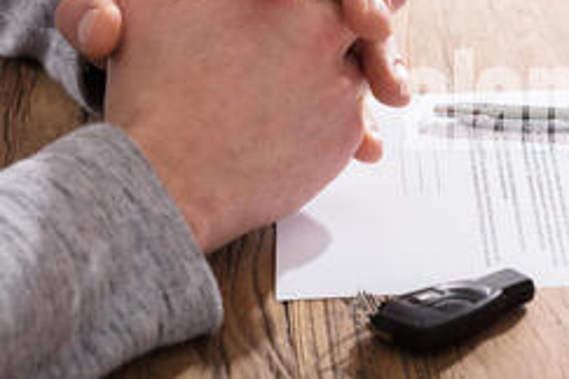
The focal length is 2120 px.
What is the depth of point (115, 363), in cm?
80.3
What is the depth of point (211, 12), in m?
0.89
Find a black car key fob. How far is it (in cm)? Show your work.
Position in the image: (450, 309)
Opposite edges: (373, 331), (532, 286)
Size in the image = √((532 - 373)² + (331 - 286)²) = 165 px
Real size ≈ 6.4 cm
Depth = focal length · real size / size in the image = 2120 · 6.4 / 165 = 82.2 cm
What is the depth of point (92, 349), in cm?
79.9
